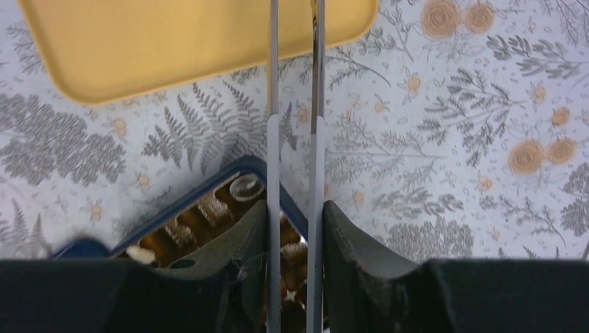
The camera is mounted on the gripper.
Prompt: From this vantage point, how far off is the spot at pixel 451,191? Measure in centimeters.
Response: 33.9

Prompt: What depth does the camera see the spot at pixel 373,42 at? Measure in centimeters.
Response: 30.0

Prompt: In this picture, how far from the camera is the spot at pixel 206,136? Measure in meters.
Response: 0.310

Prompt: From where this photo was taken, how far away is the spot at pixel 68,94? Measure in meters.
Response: 0.282

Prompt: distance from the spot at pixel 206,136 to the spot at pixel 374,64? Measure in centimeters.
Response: 18.3

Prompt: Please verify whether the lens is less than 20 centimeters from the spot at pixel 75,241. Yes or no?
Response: no

